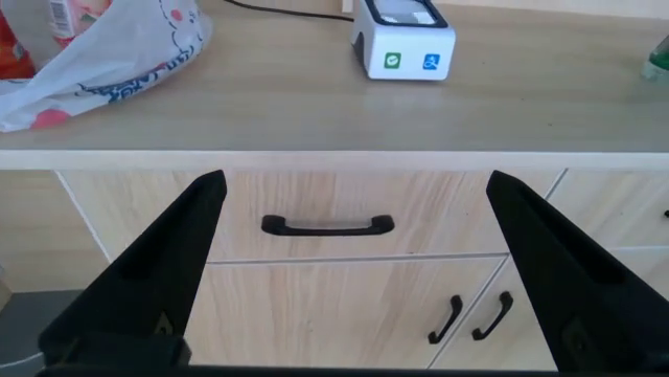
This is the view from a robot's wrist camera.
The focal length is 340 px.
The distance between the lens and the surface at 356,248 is 378 mm.
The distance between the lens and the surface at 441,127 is 330 mm.
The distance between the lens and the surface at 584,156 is 324 mm.
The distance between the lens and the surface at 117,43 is 290 mm.
